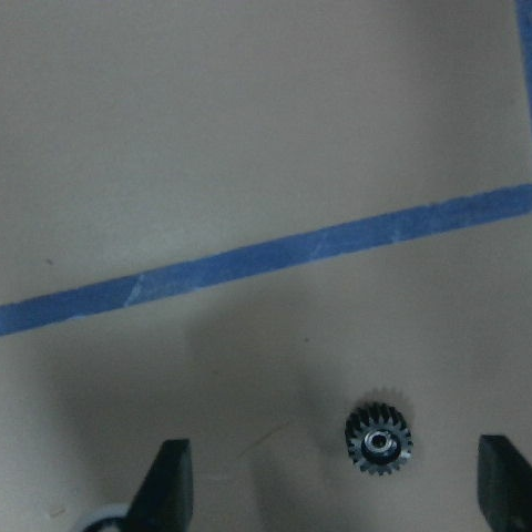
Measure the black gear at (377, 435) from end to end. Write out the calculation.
Physical size ~ 2.5 cm
Endpoints: (371, 403), (385, 472)
Size in pixels = sqrt((385 - 371)**2 + (472 - 403)**2) = 70 px
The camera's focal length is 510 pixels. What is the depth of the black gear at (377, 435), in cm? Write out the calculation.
Distance = focal length * physical size / size in pixels = 510 * 2.5 / 70 = 18.2 cm
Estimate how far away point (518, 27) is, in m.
0.155
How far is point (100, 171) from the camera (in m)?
0.163
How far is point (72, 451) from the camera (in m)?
0.183
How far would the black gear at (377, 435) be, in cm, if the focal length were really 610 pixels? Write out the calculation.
Distance = focal length * physical size / size in pixels = 610 * 2.5 / 70 = 21.8 cm
